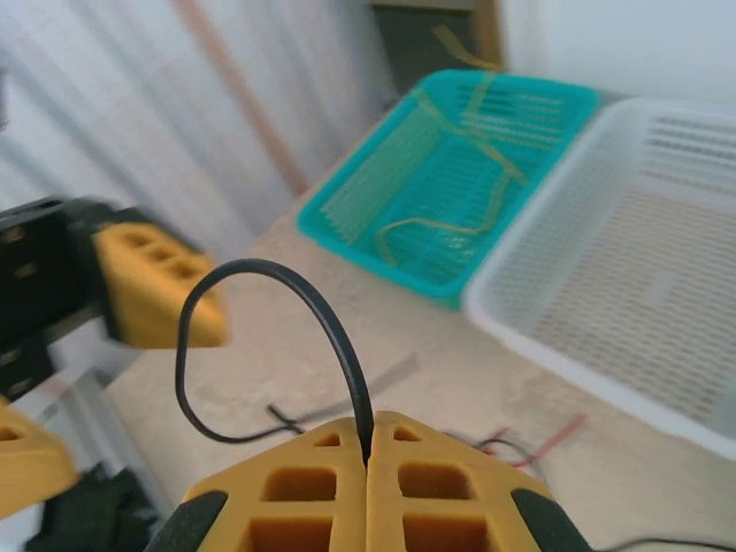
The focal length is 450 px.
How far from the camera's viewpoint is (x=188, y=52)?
2.110 feet

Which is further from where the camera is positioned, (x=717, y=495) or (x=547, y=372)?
(x=547, y=372)

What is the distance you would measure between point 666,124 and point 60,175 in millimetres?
755

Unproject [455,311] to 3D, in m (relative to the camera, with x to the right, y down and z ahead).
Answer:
(0.112, 0.047, 0.562)

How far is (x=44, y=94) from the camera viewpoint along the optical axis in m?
0.551

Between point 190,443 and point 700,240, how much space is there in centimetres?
65.8

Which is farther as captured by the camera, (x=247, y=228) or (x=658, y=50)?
(x=247, y=228)

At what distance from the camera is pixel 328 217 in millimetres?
631

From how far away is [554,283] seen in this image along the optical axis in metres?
0.525

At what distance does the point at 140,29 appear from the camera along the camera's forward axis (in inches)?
23.31

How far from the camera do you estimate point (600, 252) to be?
0.534m

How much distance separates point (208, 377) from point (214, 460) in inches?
4.75

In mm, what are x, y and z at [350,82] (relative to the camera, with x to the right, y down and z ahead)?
(-29, -362, 855)

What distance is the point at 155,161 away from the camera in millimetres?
674

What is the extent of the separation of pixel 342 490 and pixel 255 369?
57.8cm

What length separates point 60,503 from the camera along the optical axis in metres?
0.418

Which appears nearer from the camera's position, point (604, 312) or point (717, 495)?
point (717, 495)
